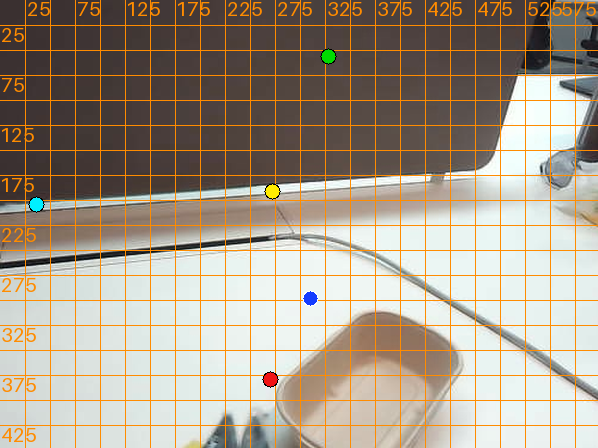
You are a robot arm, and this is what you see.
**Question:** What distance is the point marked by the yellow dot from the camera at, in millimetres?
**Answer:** 884 mm

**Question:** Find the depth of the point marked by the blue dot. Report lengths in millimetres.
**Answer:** 640 mm

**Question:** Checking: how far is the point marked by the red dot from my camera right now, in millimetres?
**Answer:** 524 mm

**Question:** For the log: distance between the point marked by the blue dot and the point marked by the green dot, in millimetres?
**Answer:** 343 mm

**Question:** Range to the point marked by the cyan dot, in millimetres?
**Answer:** 761 mm

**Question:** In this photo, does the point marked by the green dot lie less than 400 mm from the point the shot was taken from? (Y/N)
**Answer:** N

